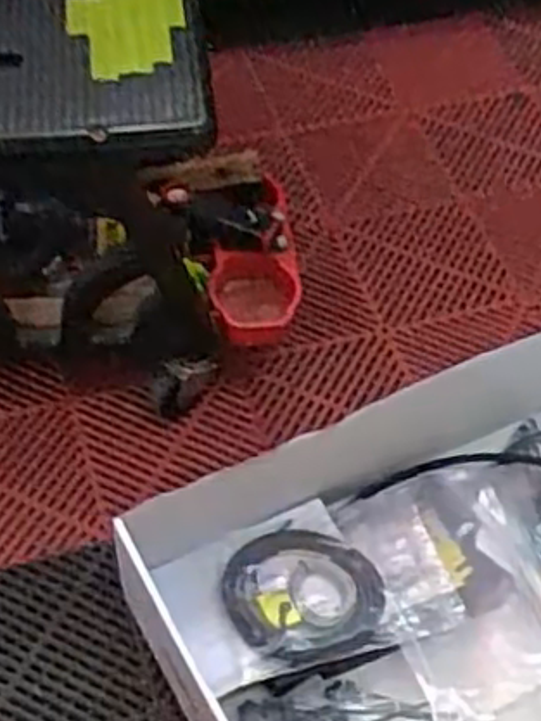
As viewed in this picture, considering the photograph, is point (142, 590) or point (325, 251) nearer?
point (142, 590)

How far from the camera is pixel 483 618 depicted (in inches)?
39.79

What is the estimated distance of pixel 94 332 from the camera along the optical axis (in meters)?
1.131

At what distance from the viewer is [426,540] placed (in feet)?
3.491

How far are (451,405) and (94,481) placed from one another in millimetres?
398

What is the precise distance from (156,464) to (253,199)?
339mm

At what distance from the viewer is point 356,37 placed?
1.669 meters

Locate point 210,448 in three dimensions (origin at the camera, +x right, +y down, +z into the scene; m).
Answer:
(-0.068, 0.100, 1.159)

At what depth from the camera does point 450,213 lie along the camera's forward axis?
4.946ft

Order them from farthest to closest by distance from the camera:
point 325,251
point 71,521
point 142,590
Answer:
point 325,251
point 71,521
point 142,590

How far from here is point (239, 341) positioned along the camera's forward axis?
3.840ft

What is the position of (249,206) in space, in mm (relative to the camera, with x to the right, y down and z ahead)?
(-25, -180, 1246)

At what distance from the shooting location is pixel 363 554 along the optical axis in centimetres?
103.9

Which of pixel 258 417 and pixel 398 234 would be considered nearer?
pixel 258 417

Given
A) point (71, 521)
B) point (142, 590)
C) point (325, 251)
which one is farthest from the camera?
point (325, 251)

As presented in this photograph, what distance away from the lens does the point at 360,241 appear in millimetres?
1427

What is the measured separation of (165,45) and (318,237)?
37.5cm

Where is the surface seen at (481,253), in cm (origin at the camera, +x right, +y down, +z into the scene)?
(29.0, -14.5, 145.1)

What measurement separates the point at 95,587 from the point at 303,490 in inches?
9.34

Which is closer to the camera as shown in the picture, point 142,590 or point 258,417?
point 142,590

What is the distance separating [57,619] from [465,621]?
1.365 ft

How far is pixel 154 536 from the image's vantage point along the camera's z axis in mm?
956

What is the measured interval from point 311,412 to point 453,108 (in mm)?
655
